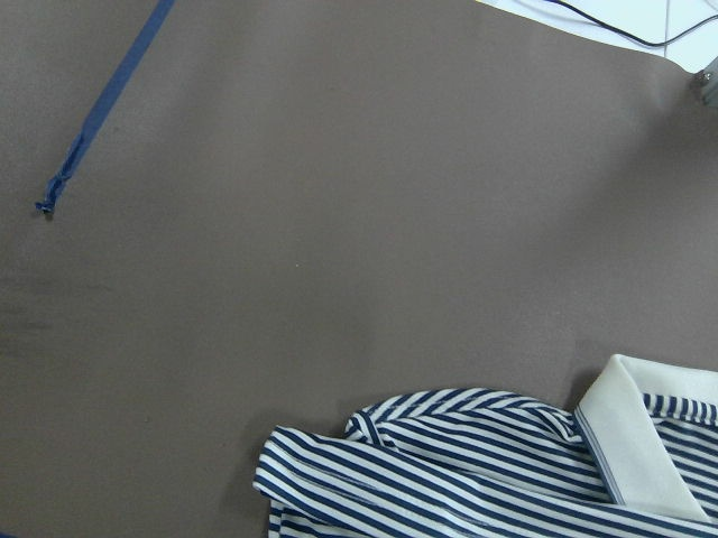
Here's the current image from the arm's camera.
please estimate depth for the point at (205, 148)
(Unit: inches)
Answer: It's roughly 12.0 inches from the lens.
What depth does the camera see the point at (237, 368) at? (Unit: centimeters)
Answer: Depth: 26.2 centimeters.
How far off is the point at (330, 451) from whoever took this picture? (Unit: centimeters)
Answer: The camera is 24.8 centimeters from the point at (330, 451).
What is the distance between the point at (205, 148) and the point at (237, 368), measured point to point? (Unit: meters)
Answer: I'd say 0.130 meters.
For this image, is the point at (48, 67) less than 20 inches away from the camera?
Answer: Yep.
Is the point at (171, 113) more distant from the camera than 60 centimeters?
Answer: Nope.
